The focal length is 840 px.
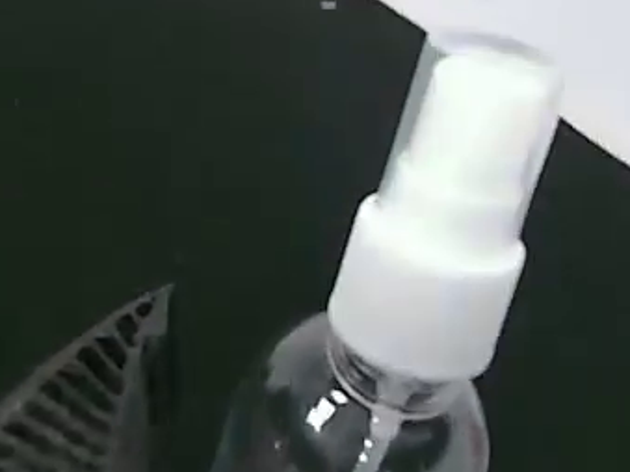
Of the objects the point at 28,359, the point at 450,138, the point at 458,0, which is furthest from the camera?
the point at 458,0

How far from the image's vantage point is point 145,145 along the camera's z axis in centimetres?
29.5

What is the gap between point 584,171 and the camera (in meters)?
0.343

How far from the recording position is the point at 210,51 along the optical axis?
34.3cm

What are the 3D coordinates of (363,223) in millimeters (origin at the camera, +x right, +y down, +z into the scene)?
(6, -2, 107)

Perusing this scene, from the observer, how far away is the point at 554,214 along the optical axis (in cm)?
32.1

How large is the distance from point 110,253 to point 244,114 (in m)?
0.089

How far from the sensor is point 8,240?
251 mm

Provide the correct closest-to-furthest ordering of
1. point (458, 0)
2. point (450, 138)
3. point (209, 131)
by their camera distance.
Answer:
1. point (450, 138)
2. point (209, 131)
3. point (458, 0)

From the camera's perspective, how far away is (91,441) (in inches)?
3.84

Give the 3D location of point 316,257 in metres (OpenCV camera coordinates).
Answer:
(0.001, 0.007, 0.276)

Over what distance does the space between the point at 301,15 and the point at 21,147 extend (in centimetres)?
14.9

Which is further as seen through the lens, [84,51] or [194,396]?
[84,51]

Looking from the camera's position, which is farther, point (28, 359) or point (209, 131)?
point (209, 131)

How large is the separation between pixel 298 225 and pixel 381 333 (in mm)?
180

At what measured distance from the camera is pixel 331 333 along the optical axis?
11.7 centimetres

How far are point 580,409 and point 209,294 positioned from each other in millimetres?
116

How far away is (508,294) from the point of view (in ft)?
0.347

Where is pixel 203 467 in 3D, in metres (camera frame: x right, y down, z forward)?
(-0.028, 0.058, 0.215)

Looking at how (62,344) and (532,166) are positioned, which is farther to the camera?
(62,344)

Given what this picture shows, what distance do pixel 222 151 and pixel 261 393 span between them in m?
0.184

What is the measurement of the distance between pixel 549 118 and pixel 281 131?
0.736 ft

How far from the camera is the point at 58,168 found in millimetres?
278
